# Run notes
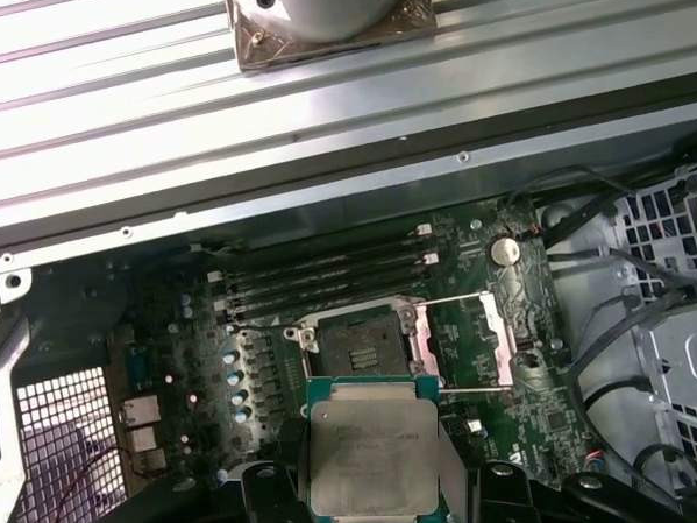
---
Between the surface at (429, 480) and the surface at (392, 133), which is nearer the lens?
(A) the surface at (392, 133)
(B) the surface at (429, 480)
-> B
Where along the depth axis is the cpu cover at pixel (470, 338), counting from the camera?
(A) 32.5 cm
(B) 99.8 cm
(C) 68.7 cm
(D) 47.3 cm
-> A
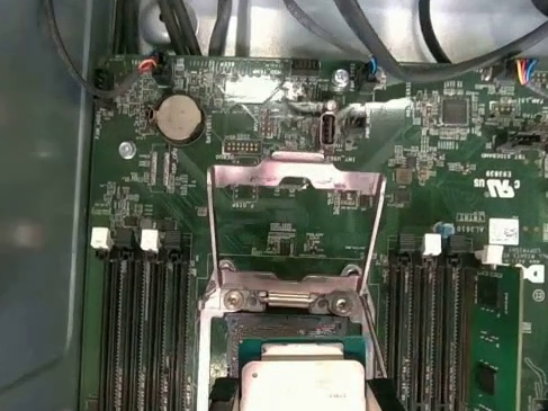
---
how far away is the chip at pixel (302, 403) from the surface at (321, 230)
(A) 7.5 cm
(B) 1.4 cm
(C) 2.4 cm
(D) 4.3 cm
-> A
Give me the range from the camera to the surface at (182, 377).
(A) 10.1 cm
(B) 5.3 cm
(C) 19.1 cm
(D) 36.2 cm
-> C
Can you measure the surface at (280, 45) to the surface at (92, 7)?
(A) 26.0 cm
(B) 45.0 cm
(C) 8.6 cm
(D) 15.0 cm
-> C
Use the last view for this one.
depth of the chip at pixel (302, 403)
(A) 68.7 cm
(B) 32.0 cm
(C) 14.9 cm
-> C
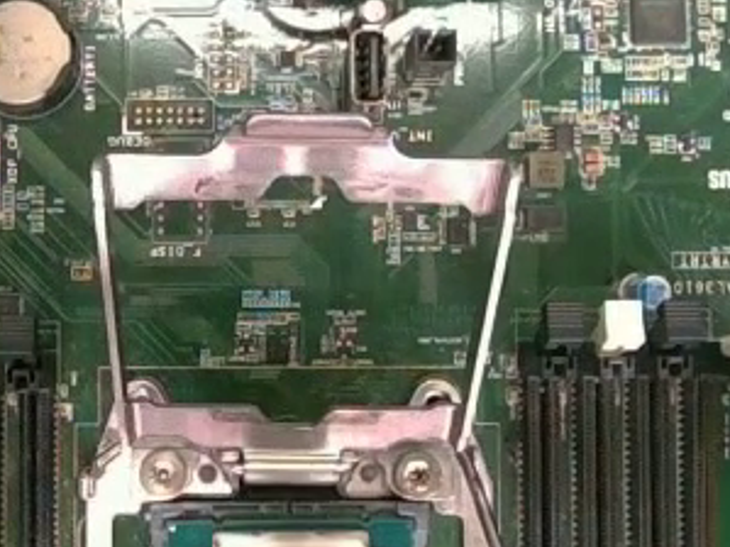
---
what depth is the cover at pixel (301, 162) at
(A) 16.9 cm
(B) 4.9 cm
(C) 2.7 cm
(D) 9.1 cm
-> A
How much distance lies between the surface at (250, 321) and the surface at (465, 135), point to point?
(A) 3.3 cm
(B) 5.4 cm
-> B
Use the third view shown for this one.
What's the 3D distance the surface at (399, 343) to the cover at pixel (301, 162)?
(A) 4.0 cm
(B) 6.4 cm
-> A
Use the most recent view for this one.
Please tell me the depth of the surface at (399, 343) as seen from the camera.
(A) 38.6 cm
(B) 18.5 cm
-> B
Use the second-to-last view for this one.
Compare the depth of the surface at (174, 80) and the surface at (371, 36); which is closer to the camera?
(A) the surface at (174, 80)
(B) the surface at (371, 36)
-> B
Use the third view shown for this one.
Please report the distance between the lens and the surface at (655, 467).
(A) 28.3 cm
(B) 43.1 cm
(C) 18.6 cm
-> C
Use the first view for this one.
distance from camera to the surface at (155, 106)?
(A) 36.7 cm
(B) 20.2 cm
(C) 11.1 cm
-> A
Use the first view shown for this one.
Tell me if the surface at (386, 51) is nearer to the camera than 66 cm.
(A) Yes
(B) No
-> A
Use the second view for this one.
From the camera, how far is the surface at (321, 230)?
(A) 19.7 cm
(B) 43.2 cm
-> A
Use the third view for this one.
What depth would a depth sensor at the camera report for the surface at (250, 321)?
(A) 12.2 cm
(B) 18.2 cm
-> B
